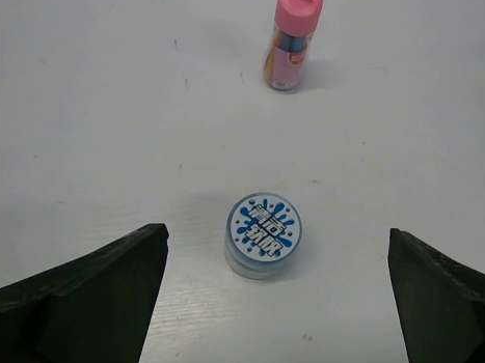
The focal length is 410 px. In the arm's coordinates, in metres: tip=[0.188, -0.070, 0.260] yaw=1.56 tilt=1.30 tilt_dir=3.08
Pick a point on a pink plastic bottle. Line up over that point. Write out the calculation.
Pink plastic bottle: at (299, 0)
Spot straight below the gripper: (234, 315)
Offset right in the picture: about 0.034 m
Offset up in the picture: about 0.261 m
Picture right, in the arm's axes = (cos(yaw), sin(yaw)) = (cos(1.56), sin(1.56)) = (0.011, 1.000)
Picture up, in the arm's axes = (-sin(yaw), cos(yaw)) = (-1.000, 0.011)
Move = offset right * picture right + offset up * picture up = 0.034 * (0.011, 1.000) + 0.261 * (-1.000, 0.011) = (-0.261, 0.037) m
Target = tip + move = (0.188, -0.070) + (-0.261, 0.037) = (-0.073, -0.033) m
Distance to move = sqrt((-0.261)^2 + 0.037^2) = 0.264 m
Already lined up (within 0.02 m)? 0.264 >= 0.02, so no
